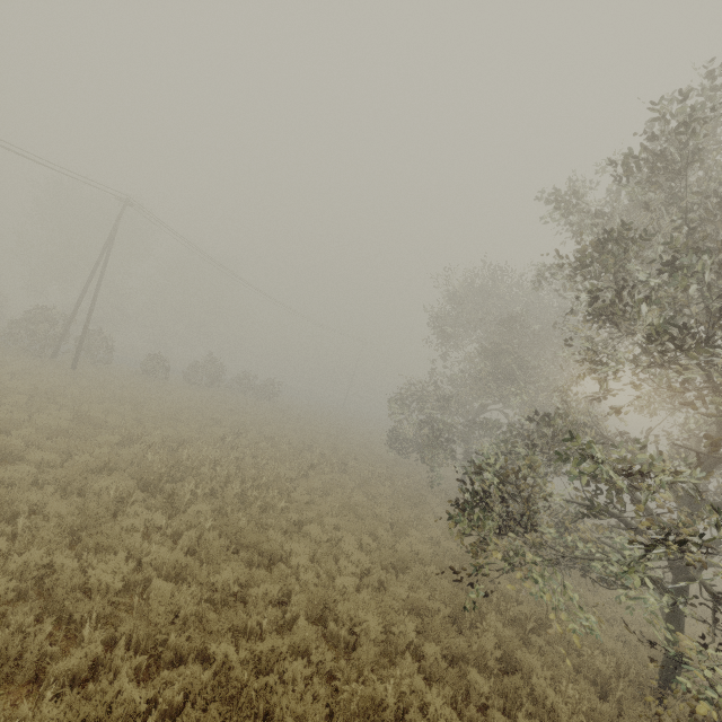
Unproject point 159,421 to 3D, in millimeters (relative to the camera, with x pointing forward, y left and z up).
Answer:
(17312, 9657, -2894)

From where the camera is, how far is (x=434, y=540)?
1352 centimetres

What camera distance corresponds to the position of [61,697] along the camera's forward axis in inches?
175

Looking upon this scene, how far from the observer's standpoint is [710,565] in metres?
8.50

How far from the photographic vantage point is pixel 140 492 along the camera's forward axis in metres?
10.2

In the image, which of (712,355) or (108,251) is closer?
(712,355)

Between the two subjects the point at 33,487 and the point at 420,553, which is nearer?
the point at 33,487

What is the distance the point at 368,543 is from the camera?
10.7 m

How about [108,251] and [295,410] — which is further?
[295,410]

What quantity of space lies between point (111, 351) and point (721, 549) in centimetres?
3397

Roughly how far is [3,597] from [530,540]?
9.86 m

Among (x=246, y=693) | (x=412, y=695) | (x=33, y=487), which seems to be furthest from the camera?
(x=33, y=487)

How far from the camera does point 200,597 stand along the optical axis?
686 centimetres

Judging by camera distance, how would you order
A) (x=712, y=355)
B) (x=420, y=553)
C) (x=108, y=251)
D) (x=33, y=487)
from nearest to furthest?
(x=712, y=355)
(x=33, y=487)
(x=420, y=553)
(x=108, y=251)

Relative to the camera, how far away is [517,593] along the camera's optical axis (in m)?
10.9

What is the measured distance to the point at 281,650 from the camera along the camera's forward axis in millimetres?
5762

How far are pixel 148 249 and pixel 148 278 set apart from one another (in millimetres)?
6495

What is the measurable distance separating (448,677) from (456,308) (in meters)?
17.7

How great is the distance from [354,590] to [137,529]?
17.1 ft

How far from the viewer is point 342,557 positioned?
366 inches

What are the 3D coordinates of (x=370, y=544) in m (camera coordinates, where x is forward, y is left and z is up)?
(10.74, -0.29, -5.46)

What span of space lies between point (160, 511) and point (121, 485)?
1.22m

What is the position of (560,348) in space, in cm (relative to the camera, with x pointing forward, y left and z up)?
(1894, -1045, 68)
